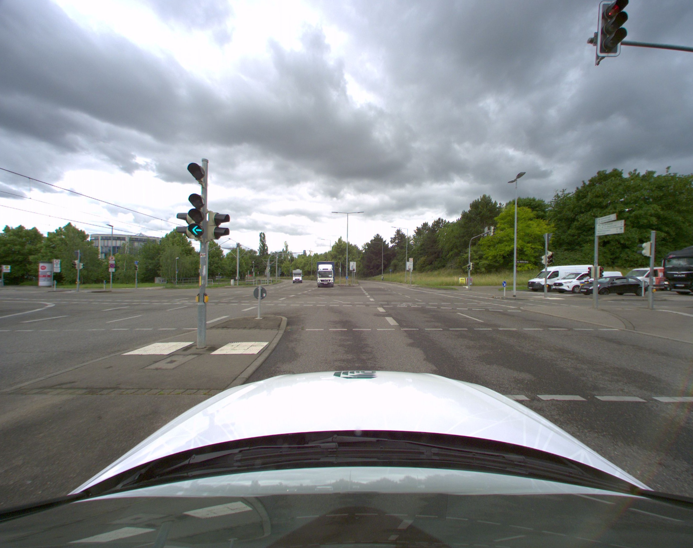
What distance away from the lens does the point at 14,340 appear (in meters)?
6.40

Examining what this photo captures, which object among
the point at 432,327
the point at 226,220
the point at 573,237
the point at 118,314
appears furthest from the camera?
the point at 573,237

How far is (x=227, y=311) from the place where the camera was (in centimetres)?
1104

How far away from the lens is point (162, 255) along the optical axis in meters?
47.8

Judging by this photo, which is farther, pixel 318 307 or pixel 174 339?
pixel 318 307

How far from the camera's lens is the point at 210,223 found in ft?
17.8

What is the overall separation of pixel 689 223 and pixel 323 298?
193ft

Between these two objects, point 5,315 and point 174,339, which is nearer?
point 174,339

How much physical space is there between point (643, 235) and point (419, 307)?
153ft

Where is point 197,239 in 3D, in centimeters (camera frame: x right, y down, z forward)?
(-320, -68, 539)

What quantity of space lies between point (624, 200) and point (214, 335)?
56.2 m

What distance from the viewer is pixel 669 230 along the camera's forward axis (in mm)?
37251

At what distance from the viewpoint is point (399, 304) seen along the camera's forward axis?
13.5 m

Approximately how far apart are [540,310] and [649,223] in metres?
47.4

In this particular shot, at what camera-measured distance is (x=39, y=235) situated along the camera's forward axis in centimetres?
5342

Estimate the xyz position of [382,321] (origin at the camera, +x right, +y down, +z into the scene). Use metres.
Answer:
(1.01, 1.59, 8.55)

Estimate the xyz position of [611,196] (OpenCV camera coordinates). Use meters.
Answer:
(39.57, -11.43, 39.46)

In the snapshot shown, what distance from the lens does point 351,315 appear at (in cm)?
975

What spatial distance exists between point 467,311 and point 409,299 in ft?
21.2

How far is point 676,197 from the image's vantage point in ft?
121

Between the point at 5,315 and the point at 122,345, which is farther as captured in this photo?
the point at 5,315

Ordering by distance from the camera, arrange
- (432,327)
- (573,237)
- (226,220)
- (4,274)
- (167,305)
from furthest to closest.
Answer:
(4,274) → (573,237) → (167,305) → (432,327) → (226,220)

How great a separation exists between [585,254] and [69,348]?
55.0 meters
